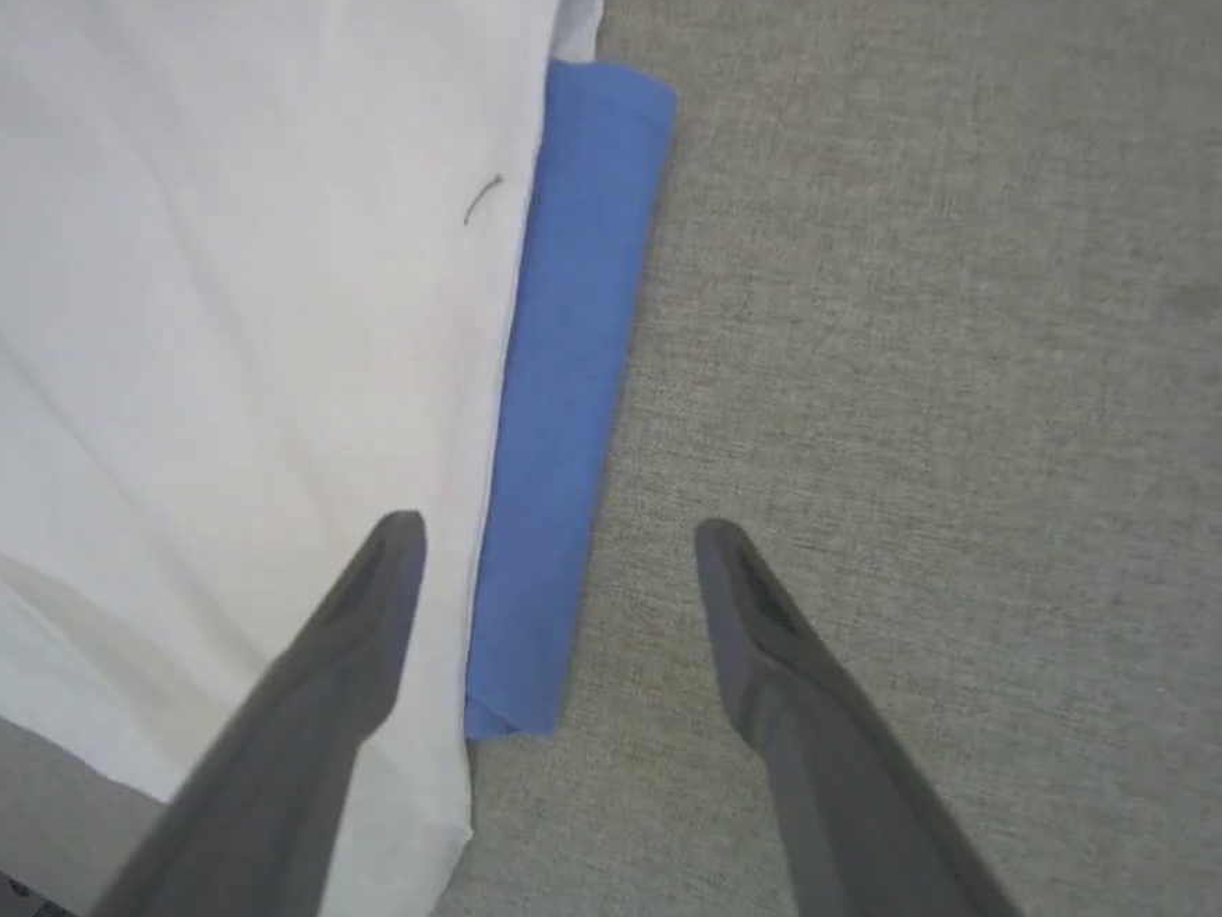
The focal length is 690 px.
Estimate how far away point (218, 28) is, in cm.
18.5
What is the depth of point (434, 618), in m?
0.149
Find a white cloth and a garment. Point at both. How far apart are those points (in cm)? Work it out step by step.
White cloth: at (119, 275), depth ≈ 18.2 cm
Garment: at (608, 105), depth ≈ 15.1 cm
Gap across the image ≈ 13.0 cm
Depth gap = 18.2 − 15.1 = 3.1 cm
Distance = √(gap across the image² + depth gap²) = √(13.0² + 3.1²) = 13.4 cm
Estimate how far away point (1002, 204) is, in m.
0.132
